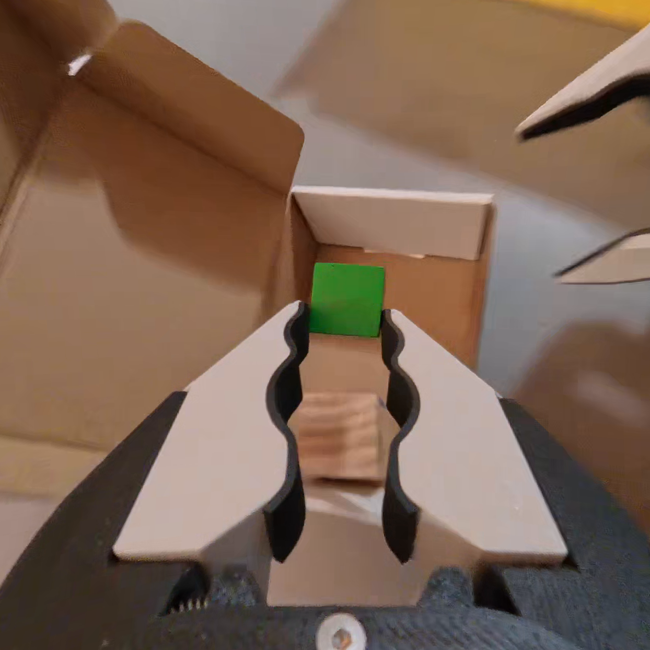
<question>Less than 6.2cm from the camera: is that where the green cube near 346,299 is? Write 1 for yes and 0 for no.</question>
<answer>0</answer>
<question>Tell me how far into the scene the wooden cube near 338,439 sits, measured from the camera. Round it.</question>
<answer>19cm.</answer>
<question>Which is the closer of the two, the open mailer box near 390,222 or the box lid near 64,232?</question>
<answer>The box lid.</answer>
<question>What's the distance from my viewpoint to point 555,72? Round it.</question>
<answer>28cm.</answer>
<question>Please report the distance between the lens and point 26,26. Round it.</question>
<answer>17cm.</answer>
